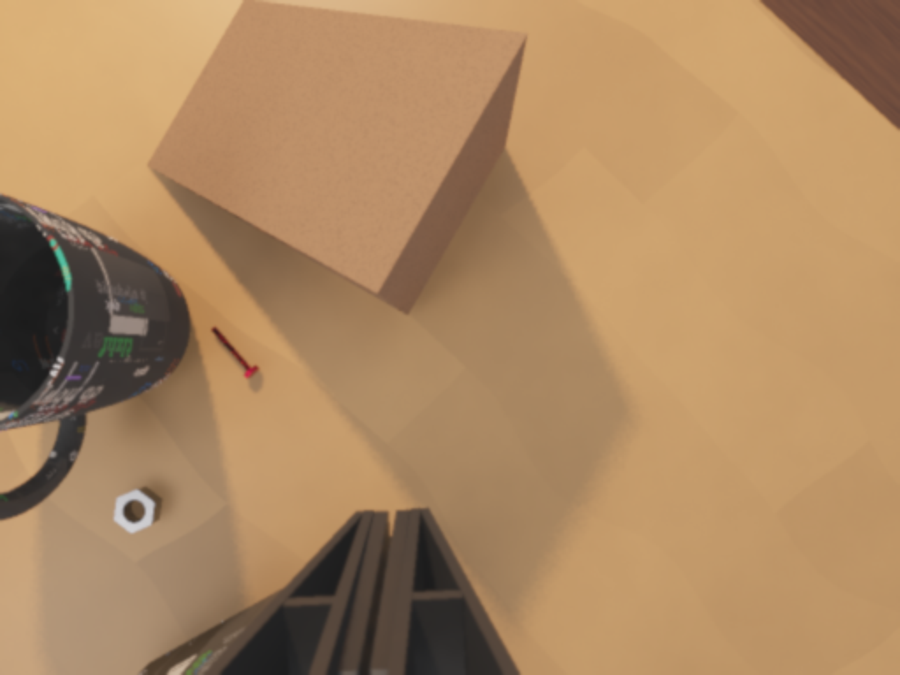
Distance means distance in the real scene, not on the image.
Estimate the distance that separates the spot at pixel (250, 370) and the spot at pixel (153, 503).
0.07 meters
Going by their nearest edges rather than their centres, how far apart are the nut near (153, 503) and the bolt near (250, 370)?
0.06 meters
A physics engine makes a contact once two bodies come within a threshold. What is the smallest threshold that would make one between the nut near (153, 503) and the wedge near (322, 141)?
0.12 meters
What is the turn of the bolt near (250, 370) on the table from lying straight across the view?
48°
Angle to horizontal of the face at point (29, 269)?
84°
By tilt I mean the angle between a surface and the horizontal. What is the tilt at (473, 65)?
38°
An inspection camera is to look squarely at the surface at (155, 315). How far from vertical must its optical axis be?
86°
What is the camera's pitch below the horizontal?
88°
